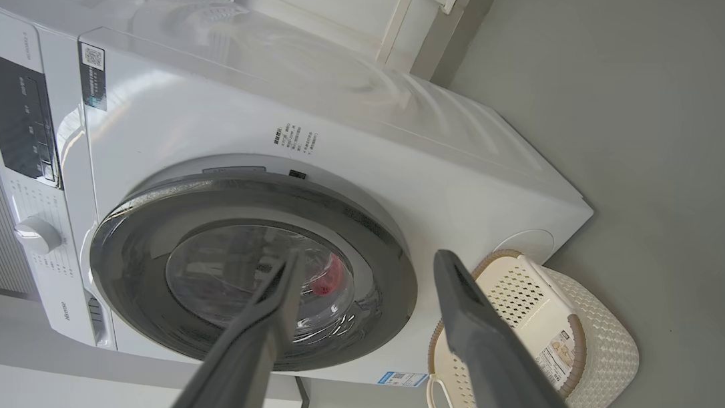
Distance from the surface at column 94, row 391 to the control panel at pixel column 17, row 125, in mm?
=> 1860mm
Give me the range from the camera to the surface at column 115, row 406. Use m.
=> 1.566m
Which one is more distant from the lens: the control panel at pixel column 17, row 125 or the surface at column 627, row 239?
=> the surface at column 627, row 239
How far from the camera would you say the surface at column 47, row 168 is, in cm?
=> 40.1cm
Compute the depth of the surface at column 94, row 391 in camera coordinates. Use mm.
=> 1546mm
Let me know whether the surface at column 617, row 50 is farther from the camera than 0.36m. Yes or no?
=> yes
